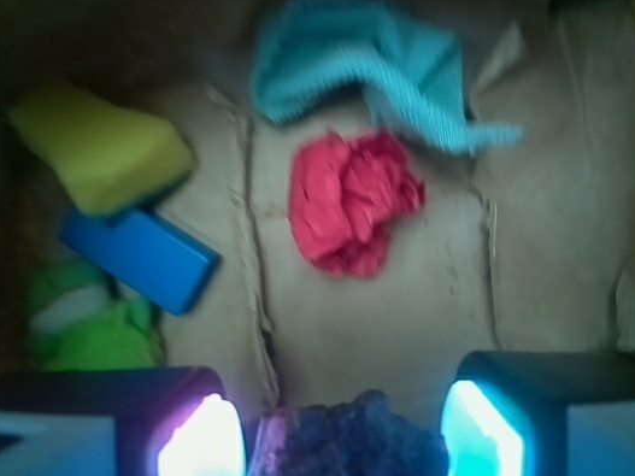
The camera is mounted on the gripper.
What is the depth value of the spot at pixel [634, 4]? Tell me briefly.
15.1 cm or so.
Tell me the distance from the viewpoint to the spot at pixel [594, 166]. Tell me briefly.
Maybe 17.4 cm.
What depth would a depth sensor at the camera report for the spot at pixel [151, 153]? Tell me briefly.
It's roughly 16.2 cm from the lens.
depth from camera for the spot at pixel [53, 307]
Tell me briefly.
Estimated at 16.3 cm.
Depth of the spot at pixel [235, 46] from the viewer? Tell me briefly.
It's roughly 17.0 cm from the lens.
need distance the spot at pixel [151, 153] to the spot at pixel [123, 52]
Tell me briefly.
Looks like 4.3 cm.
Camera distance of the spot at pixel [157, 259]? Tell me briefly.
The camera is 17.6 cm from the spot at pixel [157, 259].
